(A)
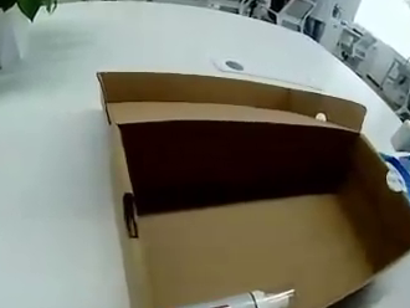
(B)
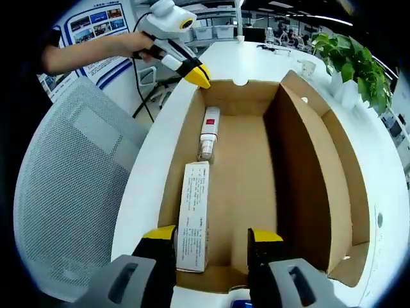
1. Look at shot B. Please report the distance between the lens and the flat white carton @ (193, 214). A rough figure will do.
125 mm
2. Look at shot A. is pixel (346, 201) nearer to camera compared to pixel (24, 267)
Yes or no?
no
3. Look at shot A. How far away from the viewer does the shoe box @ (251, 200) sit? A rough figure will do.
278 mm
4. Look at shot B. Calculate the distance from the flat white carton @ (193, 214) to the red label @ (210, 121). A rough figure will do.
168 mm
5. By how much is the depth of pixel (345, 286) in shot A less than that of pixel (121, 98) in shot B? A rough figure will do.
1053 mm
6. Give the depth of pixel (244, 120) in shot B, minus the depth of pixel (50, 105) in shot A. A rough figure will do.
-49 mm
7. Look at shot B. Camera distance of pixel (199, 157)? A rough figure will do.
213 mm
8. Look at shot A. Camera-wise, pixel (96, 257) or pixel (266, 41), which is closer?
pixel (96, 257)
